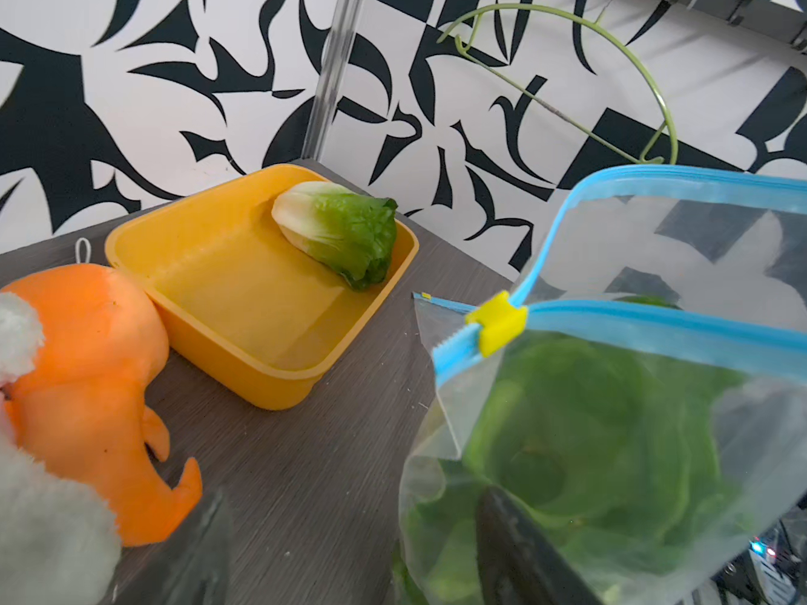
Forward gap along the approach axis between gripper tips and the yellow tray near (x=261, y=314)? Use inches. Around 13.3in forward.
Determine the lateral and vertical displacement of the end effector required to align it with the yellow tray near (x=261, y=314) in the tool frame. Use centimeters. You'd move 9.8cm to the left and 15.4cm down.
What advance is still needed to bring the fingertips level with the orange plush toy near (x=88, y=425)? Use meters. 0.127m in the pointing direction.
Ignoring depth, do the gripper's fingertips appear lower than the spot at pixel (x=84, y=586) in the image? No.
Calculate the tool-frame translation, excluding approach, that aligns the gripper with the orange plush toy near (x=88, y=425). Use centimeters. It's 16.3cm to the left and 10.3cm down.
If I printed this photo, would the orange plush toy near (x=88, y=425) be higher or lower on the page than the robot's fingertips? In the photo, the orange plush toy near (x=88, y=425) appears higher than the robot's fingertips.
